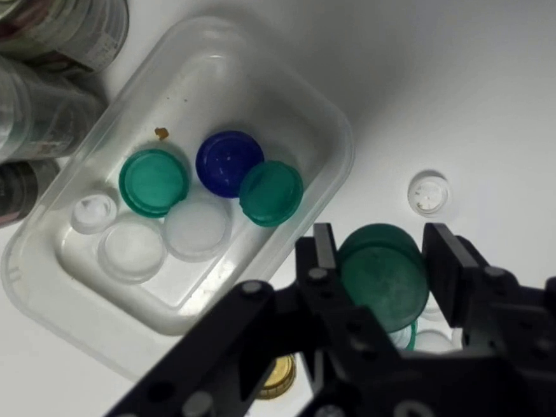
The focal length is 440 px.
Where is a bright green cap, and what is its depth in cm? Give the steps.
Location: (153, 183)
Edge pixels: (127, 203), (178, 159)
Apparent size = √((178 - 127)² + (203 - 159)²) = 67 px
Physical size ≈ 4.0 cm
Distance from the camera = focal length · physical size / apparent size = 440 · 4.0 / 67 = 26.3 cm
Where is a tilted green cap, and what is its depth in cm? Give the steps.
Location: (273, 193)
Edge pixels: (247, 217), (295, 168)
Apparent size = √((295 - 247)² + (217 - 168)²) = 69 px
Physical size ≈ 4.1 cm
Distance from the camera = focal length · physical size / apparent size = 440 · 4.1 / 69 = 26.1 cm
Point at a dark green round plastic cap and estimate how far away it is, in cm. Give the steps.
Location: (383, 286)
Edge pixels: (361, 227), (410, 325)
Apparent size = √((410 - 361)² + (325 - 227)²) = 110 px
Physical size ≈ 4.0 cm
Distance from the camera = focal length · physical size / apparent size = 440 · 4.0 / 110 = 16.0 cm
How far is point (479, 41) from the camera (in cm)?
28.0
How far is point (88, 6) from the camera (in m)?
0.197
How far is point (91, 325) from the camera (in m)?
0.274
